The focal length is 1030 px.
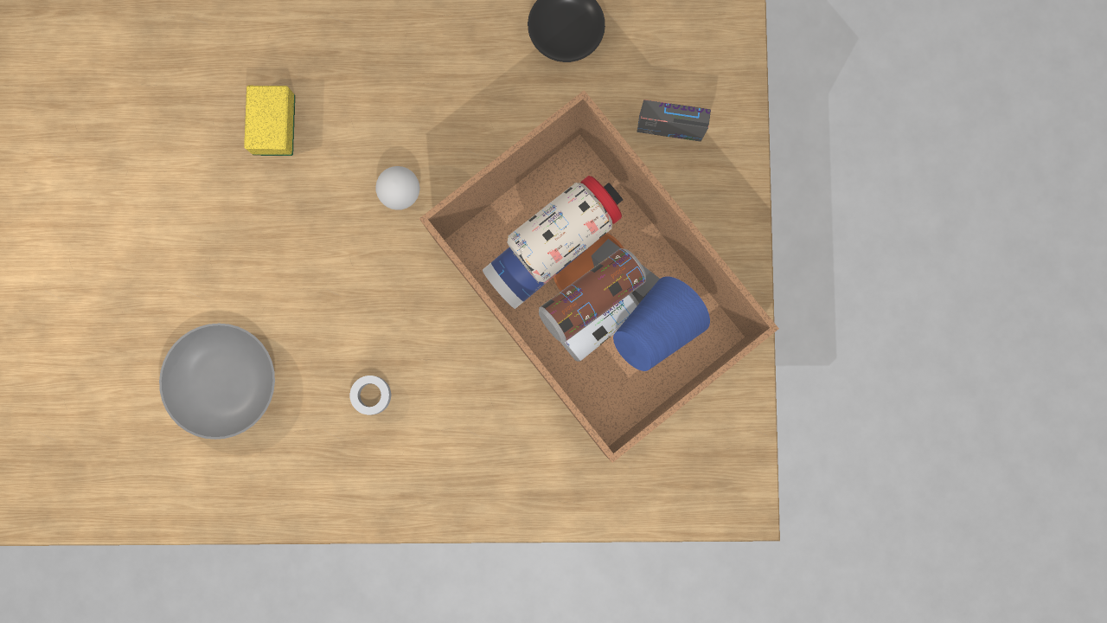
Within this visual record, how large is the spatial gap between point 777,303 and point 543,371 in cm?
109.8

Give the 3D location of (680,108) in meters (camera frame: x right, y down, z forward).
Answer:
(0.170, -0.271, 1.378)

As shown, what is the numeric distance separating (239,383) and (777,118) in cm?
135.8

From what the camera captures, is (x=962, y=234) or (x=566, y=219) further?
(x=962, y=234)

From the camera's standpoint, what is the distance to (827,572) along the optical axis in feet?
7.12

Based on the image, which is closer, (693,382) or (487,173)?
(487,173)

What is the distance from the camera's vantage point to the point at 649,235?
4.700 ft

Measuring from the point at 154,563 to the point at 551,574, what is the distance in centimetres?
83.9

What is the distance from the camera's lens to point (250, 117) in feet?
4.63

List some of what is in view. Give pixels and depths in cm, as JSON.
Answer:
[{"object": "cup", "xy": [662, 324], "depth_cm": 126.0}, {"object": "jar", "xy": [564, 228], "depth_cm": 125.9}]

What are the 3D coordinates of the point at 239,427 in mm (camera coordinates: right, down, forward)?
(-423, 157, 1389)

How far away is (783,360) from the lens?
221.2 centimetres

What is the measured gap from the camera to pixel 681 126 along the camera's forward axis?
139.0cm

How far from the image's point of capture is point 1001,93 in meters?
2.27

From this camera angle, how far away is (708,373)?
1299mm

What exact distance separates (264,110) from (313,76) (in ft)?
0.30

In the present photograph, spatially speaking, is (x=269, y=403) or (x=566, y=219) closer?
(x=566, y=219)

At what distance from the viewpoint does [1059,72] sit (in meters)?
2.27
